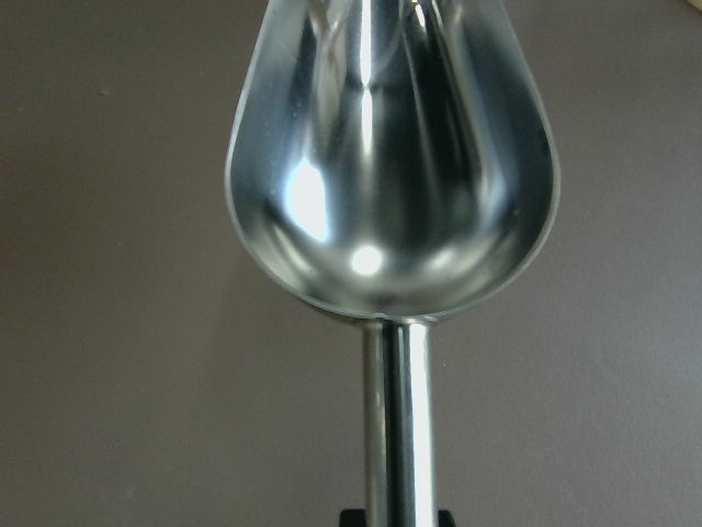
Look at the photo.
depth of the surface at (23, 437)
Approx. 25.8 centimeters.
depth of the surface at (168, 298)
Approx. 26.9 centimeters.
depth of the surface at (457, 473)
Approx. 25.2 centimeters.
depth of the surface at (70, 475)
Approx. 25.5 centimeters.
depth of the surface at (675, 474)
Approx. 25.0 centimeters.
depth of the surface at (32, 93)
Approx. 29.0 centimeters.
